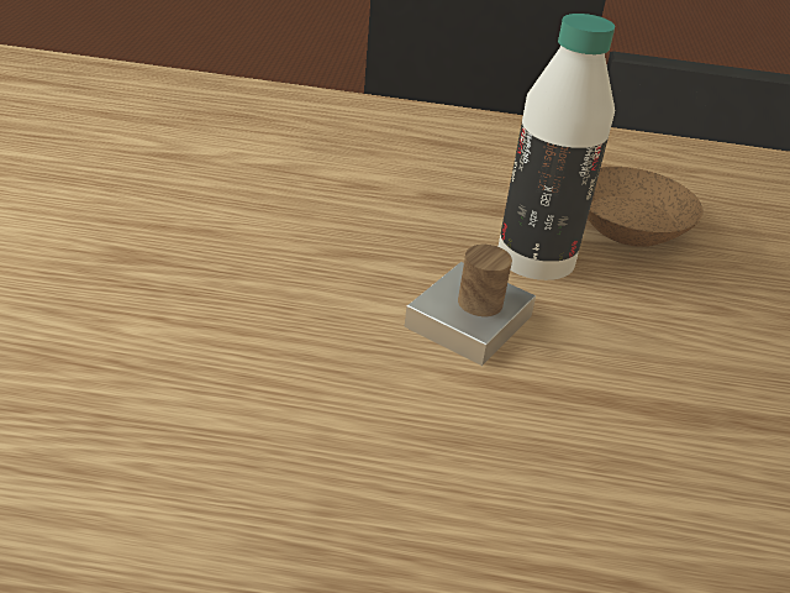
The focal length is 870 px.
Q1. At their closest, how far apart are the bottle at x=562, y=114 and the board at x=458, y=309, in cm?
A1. 3.5 cm

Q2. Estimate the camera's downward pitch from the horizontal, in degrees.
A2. 37°

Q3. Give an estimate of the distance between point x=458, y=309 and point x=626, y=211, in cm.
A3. 20.0 cm

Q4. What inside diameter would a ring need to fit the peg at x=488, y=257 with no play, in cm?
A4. 2.7 cm

